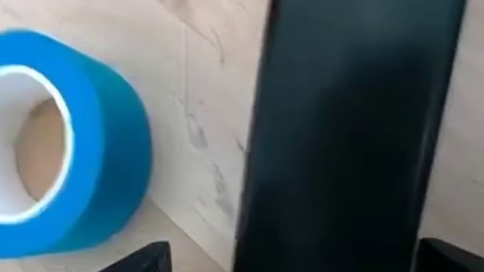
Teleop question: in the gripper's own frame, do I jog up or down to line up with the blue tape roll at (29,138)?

up

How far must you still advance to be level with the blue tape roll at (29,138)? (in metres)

0.034 metres

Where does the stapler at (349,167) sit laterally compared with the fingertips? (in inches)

right: 0.4 inches

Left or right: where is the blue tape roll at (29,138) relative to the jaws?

left

